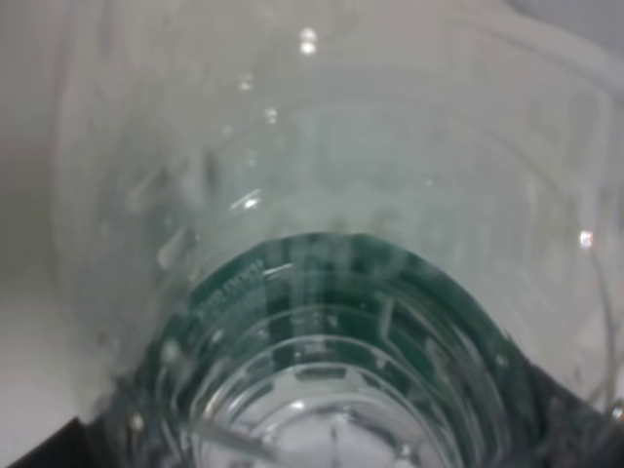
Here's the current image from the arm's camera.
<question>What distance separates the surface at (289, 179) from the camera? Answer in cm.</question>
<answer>approximately 26.1 centimetres</answer>
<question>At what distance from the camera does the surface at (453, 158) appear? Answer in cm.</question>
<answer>approximately 28.8 centimetres</answer>
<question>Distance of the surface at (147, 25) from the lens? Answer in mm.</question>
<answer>approximately 251 millimetres</answer>
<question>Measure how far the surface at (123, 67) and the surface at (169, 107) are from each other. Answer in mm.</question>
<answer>approximately 24 millimetres</answer>
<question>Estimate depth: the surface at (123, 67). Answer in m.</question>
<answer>approximately 0.244 metres</answer>
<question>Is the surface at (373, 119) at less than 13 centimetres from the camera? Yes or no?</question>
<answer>no</answer>
